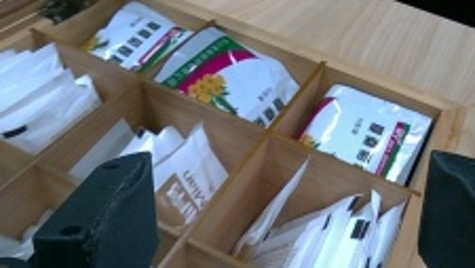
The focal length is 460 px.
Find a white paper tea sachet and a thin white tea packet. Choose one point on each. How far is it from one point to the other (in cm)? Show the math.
White paper tea sachet: at (239, 81), depth: about 24.5 cm
Thin white tea packet: at (366, 129), depth: about 23.6 cm
Difference in the image plane: about 7.1 cm
Depth difference = 24.5 - 23.6 = 0.9 cm
Straight-line distance = sqrt(difference in the image plane^2 + depth difference^2) = sqrt(7.1^2 + 0.9^2) = 7.2 cm
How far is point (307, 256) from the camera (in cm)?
18.2
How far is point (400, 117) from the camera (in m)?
0.241
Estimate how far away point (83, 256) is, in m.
0.071
